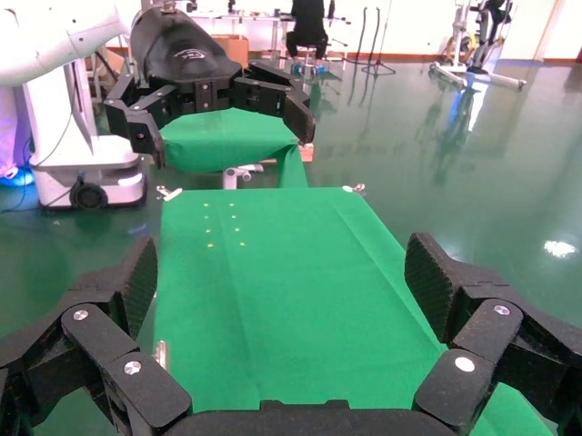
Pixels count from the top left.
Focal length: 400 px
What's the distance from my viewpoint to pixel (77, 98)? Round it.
about 185 centimeters
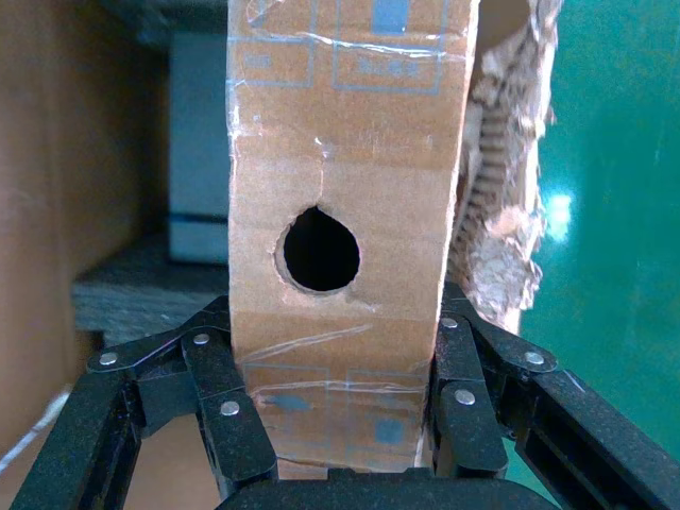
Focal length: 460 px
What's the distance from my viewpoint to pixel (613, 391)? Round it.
about 51 centimeters
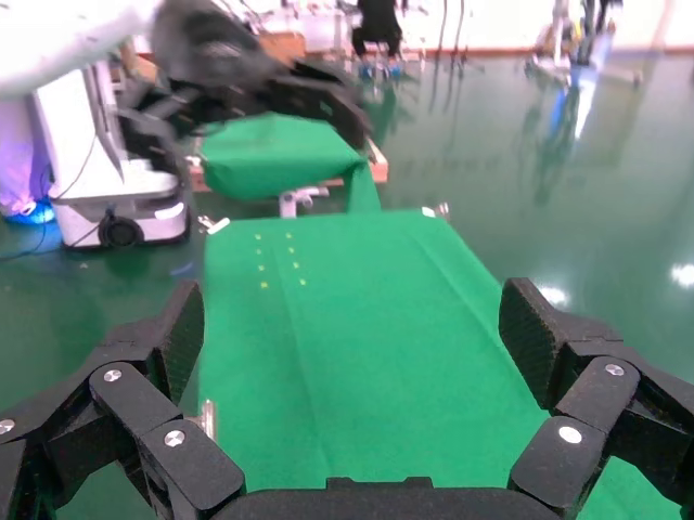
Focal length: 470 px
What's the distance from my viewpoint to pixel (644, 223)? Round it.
about 229 centimeters
